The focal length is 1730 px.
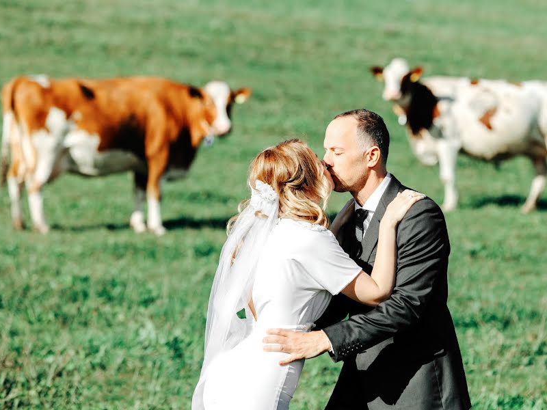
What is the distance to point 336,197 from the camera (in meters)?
29.6

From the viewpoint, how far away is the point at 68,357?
12.3 metres

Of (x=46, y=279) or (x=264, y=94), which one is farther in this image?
(x=264, y=94)

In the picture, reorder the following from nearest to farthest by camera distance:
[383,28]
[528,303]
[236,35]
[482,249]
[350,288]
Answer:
[350,288]
[528,303]
[482,249]
[236,35]
[383,28]

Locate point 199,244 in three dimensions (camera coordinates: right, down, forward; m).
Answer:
(-0.87, 0.47, 20.51)

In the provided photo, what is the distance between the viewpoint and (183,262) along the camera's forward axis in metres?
19.2

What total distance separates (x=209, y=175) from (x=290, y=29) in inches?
1441

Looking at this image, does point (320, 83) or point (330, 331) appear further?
point (320, 83)

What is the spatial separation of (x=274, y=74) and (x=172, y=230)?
30380mm

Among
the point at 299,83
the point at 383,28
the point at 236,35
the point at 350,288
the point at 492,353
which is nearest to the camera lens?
the point at 350,288

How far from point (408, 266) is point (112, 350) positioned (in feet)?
21.0

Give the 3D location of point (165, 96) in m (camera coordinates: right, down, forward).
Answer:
(-1.62, -1.63, 25.78)

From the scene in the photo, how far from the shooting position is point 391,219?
6.71 metres

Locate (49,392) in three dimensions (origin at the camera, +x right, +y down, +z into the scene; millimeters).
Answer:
(-1447, 1213, 11175)

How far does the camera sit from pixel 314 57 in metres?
59.7

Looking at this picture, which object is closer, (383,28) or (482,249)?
(482,249)

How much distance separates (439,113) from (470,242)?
8.21m

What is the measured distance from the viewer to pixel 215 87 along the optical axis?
1029 inches

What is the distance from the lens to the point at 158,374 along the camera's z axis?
477 inches

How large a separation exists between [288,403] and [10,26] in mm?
50229

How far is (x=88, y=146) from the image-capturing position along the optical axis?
24.2 meters

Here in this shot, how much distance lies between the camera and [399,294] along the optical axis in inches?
263

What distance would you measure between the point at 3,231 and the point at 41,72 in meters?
24.8
